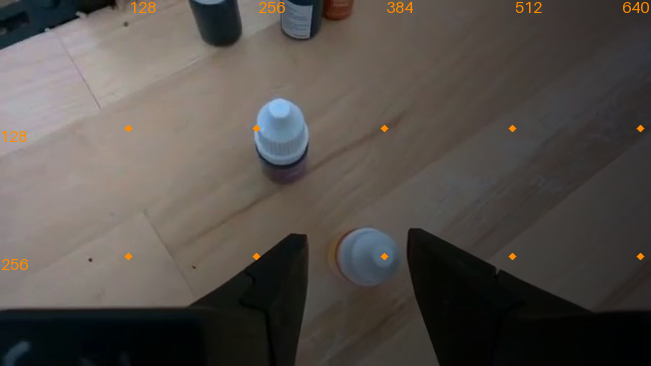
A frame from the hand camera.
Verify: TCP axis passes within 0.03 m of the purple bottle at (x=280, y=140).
no
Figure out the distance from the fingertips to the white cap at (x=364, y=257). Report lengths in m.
0.020
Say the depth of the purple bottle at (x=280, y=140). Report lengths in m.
0.100
